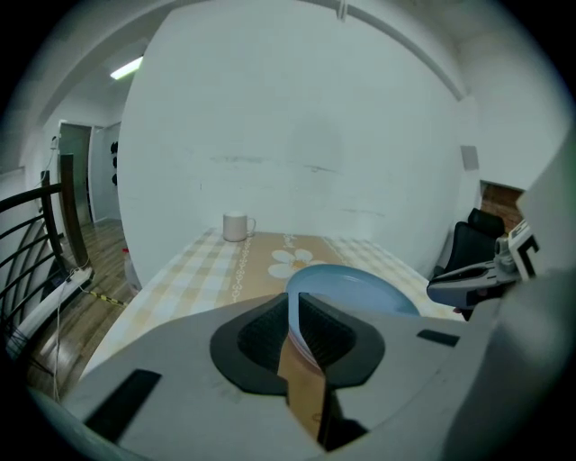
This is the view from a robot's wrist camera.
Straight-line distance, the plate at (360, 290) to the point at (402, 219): 25.9 in.
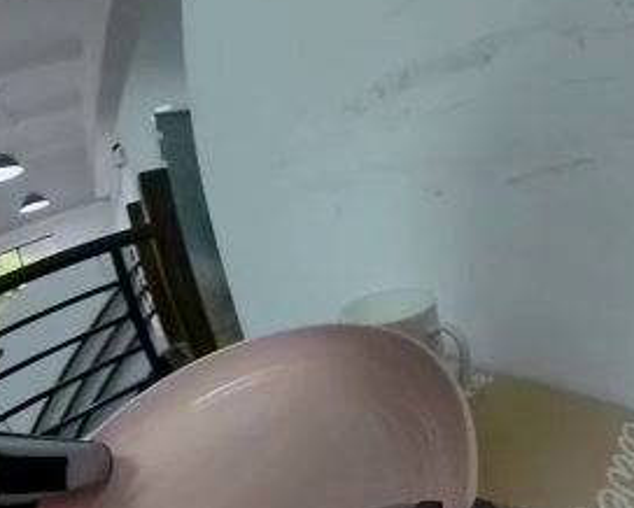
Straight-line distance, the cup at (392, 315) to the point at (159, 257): 76.8 in.
